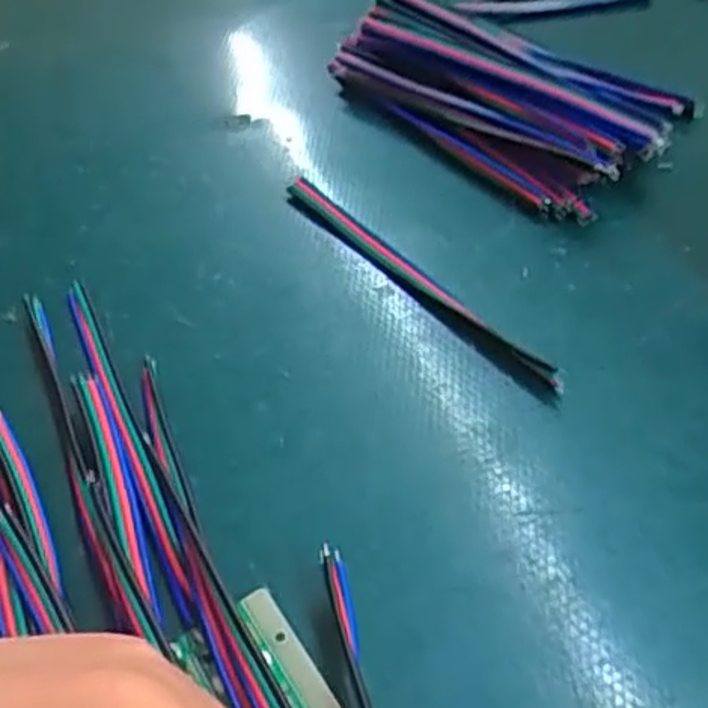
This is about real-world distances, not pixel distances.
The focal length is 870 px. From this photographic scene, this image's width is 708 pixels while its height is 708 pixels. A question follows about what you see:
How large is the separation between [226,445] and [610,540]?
0.08m

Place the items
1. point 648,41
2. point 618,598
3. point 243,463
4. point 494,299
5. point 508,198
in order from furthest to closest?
point 648,41, point 508,198, point 494,299, point 243,463, point 618,598

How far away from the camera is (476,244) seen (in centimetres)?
22.5

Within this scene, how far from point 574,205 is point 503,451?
80 millimetres

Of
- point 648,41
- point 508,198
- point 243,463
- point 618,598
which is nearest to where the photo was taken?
point 618,598

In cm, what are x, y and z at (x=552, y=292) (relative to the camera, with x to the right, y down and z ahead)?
(4.9, -1.5, 21.4)

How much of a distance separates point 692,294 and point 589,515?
2.73 inches

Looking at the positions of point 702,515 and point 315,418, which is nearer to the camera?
point 702,515

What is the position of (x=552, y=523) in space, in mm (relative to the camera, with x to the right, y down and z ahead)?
(39, 34, 171)

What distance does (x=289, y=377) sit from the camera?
0.20m

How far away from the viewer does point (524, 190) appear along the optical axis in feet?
0.76

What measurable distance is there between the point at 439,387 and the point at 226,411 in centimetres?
4.8

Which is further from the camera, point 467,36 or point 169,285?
point 467,36

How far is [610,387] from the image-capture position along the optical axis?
0.19m

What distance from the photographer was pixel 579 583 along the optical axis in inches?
6.39

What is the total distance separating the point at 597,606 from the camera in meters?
0.16

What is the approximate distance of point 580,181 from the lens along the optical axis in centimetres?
23.0

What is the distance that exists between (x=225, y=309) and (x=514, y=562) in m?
0.09

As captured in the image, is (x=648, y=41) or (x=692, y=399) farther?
(x=648, y=41)

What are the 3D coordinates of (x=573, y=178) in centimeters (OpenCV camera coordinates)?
(5.9, -4.7, 23.0)

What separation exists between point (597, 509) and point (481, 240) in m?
0.08

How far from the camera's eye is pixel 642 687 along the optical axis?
0.15 m

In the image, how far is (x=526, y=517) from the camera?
0.17m
